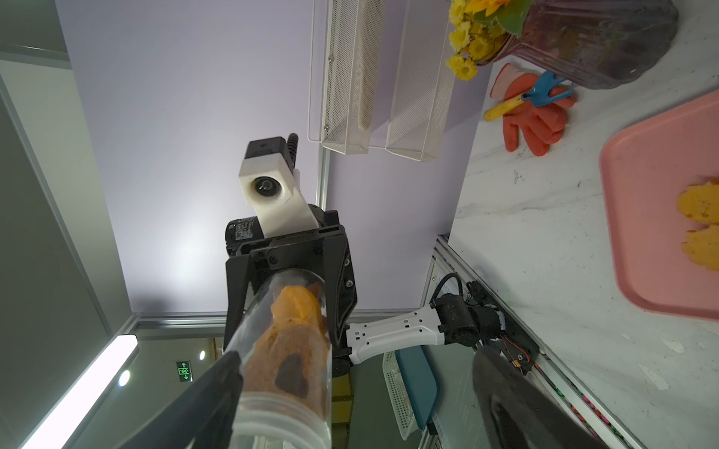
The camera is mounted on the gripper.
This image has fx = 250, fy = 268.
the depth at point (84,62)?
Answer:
About 0.530 metres
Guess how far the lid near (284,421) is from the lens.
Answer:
About 0.098 metres
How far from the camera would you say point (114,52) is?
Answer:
About 0.531 metres
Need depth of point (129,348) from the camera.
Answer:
About 0.660 metres
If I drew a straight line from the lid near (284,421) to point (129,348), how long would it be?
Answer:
About 0.833 metres
